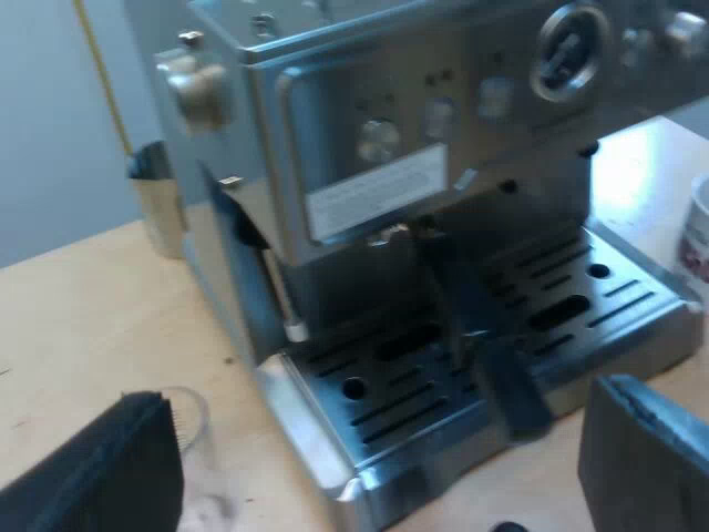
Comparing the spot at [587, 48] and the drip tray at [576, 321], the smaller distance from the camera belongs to the spot at [587, 48].
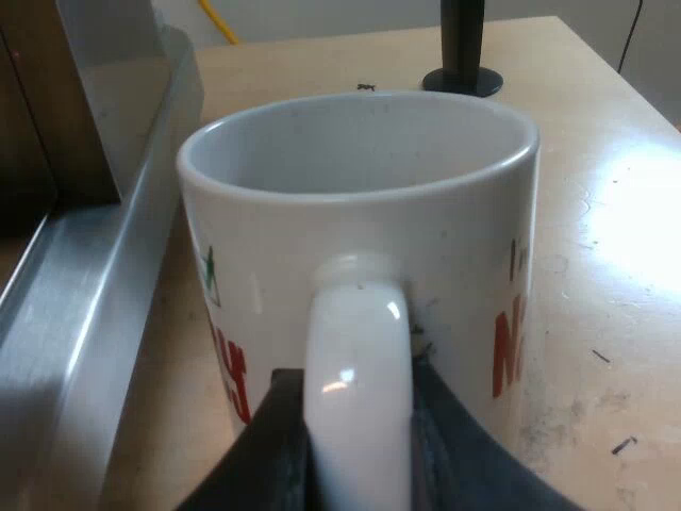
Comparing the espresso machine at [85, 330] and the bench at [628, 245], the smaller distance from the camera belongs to the espresso machine.
